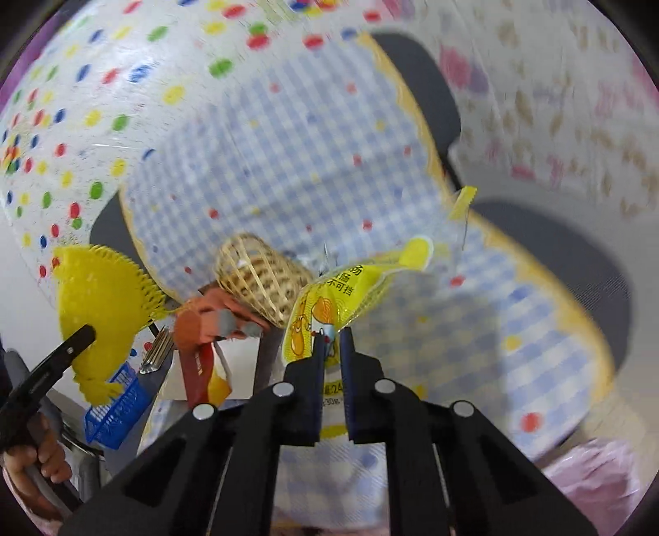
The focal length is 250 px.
So how far away from us is pixel (x=494, y=178) in this picture? A rough figure will do. Tell me briefly.
52 cm, roughly.
camera-to-pixel (x=487, y=284) minus camera-to-pixel (x=358, y=288)? A rough figure will do. Tell me briefly.
Just about 9 cm.
In this picture, how far from the camera is pixel (x=363, y=433)? A rough figure will do. Answer in a sentence.
The depth is 6 cm.
What's the depth of pixel (x=251, y=389) in this frame? A rough figure will do. Answer in a sentence.
That's 24 cm.
Which is at less depth: pixel (x=237, y=130) or pixel (x=377, y=421)? Answer in a sentence.
Pixel (x=377, y=421) is in front.
Work out how far pixel (x=494, y=178) is from pixel (x=487, y=284). A rough figure will do. Tell me briefly.
48 cm
Distance of pixel (x=363, y=433) relative to pixel (x=251, y=389)? A rough figure will do. Tell me briefly.
21 cm or so.
Let me check the distance from pixel (x=377, y=421) to pixel (x=358, y=288). A rough figure will do. Tell me briefly.
roughly 8 cm
